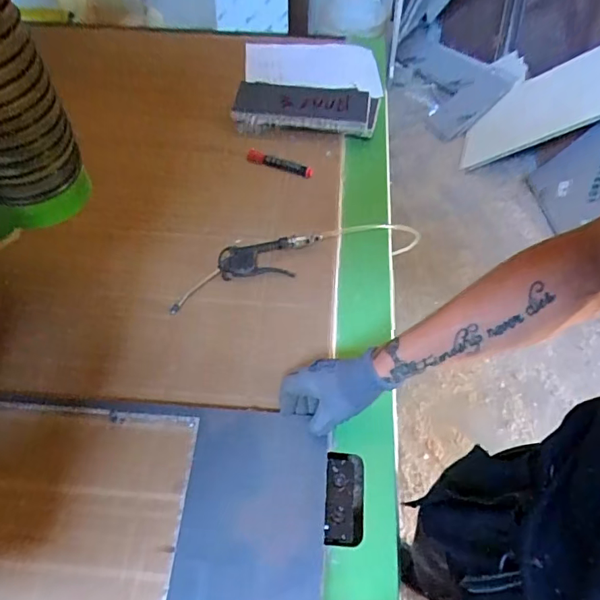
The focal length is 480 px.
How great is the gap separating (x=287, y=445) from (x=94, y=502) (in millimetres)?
250

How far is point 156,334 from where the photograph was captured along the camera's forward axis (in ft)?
2.404

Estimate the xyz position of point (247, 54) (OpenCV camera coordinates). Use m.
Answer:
(-0.107, -0.501, 0.980)

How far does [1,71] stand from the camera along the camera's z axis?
39.1 cm

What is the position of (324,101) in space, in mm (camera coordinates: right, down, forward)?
(45, -363, 875)

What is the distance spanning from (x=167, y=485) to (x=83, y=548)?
0.374 feet

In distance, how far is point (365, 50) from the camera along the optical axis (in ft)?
3.528

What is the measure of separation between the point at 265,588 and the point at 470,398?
115.0 cm

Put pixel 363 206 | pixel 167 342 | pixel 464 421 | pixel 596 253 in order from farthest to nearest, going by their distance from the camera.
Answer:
1. pixel 464 421
2. pixel 363 206
3. pixel 167 342
4. pixel 596 253

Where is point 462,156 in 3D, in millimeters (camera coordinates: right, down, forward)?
(651, -573, 1918)

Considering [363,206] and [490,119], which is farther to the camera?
[490,119]

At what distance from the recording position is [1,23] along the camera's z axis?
37.0cm

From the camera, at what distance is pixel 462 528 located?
1.794ft

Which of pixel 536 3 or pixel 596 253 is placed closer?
pixel 596 253

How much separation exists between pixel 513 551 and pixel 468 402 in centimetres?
117.3

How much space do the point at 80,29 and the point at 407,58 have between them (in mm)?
1230

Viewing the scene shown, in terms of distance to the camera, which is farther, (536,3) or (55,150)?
(536,3)

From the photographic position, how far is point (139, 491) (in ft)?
1.983

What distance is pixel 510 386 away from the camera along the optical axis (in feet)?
5.067

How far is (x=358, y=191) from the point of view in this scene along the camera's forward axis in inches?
43.11

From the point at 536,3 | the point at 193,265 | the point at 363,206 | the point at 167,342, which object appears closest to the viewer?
the point at 167,342

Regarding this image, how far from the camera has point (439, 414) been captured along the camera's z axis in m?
1.530

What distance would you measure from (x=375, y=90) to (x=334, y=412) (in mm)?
1040
